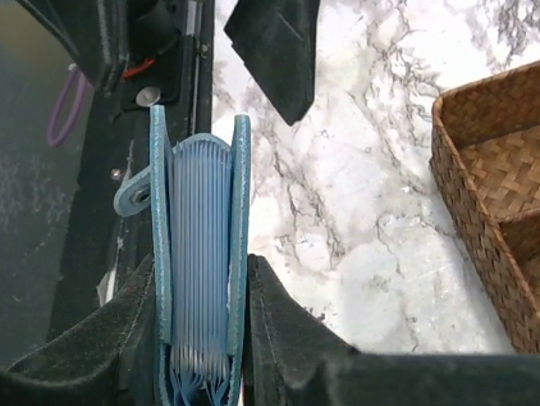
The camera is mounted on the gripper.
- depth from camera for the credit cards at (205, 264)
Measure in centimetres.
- Its depth is about 11.4 centimetres.
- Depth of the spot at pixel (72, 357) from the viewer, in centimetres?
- Somewhere near 7.6 centimetres.
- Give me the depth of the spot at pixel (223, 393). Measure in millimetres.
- Around 110 millimetres.
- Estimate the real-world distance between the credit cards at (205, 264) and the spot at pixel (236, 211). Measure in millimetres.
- They're about 14 millimetres apart.
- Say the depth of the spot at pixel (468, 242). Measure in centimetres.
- The camera is 37.0 centimetres from the spot at pixel (468, 242).
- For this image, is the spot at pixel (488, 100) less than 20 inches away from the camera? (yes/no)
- yes
